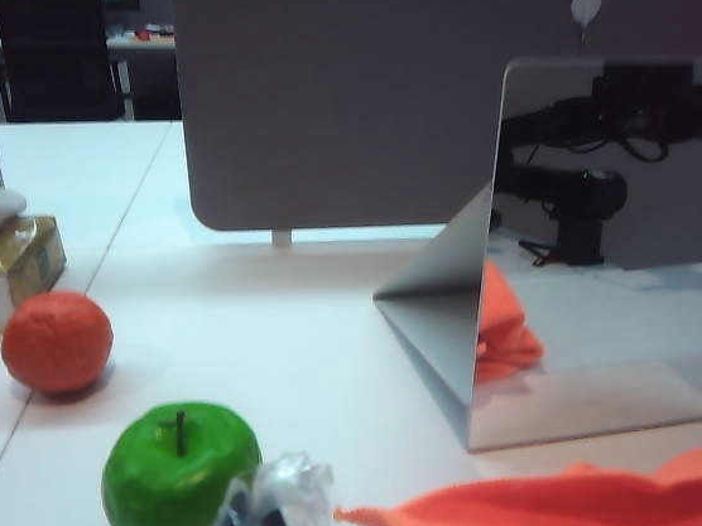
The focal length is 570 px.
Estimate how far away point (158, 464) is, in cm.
27.2
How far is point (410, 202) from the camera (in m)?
0.665
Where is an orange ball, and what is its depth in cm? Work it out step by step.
Position in the image: (58, 333)
Opposite edges: (34, 387), (81, 293)
Span in the image = sqrt((81 - 34)^2 + (387 - 293)^2) = 105 px
Real span ≈ 7.1 cm
Distance from the camera = focal length * real span / span in the image = 570 * 7.1 / 105 = 38.5 cm
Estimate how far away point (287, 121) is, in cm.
60.6
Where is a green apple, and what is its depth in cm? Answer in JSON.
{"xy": [173, 463], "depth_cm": 27.3}
